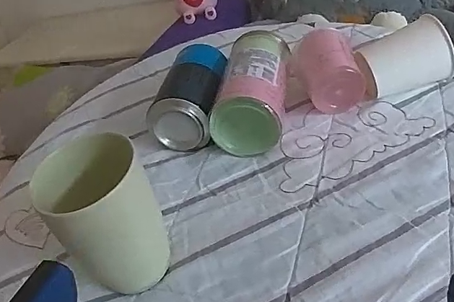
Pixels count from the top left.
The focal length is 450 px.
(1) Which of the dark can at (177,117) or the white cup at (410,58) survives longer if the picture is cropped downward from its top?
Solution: the dark can
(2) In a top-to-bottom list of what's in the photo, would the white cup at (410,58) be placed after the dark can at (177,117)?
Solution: no
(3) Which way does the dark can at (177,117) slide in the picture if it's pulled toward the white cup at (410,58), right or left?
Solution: right
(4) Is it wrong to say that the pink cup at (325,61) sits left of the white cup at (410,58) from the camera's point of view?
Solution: no
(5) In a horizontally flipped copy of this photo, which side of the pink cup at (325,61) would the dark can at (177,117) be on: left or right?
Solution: right
